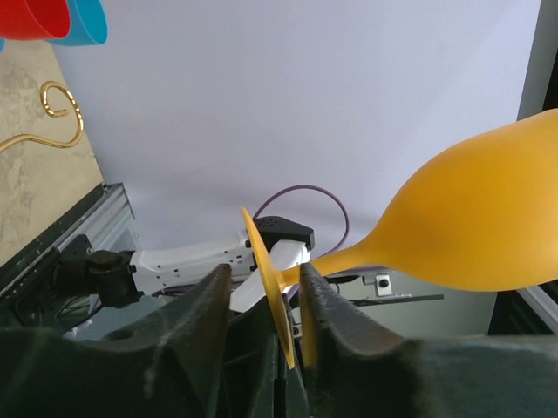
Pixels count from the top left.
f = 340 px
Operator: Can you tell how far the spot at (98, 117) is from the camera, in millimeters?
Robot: Its depth is about 743 millimeters.
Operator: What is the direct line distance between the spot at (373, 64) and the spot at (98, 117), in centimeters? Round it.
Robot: Estimated: 60 centimeters.
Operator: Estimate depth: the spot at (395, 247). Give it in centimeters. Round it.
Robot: Roughly 16 centimeters.
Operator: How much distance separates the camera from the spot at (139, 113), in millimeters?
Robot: That's 739 millimeters.
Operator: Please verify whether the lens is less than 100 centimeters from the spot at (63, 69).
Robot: Yes.
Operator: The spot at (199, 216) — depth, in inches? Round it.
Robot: About 34 inches.
